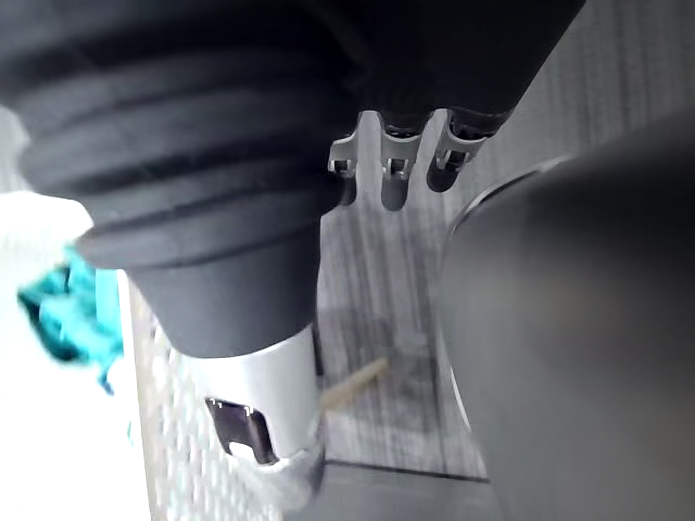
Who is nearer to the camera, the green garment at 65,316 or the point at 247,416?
the point at 247,416
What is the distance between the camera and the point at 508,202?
116 millimeters
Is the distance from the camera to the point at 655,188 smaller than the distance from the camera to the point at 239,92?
no
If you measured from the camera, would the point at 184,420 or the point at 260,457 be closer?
the point at 260,457
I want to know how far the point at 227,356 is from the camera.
63 millimeters
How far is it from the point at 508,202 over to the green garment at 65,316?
370 millimeters
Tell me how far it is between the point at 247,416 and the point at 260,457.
13 millimeters
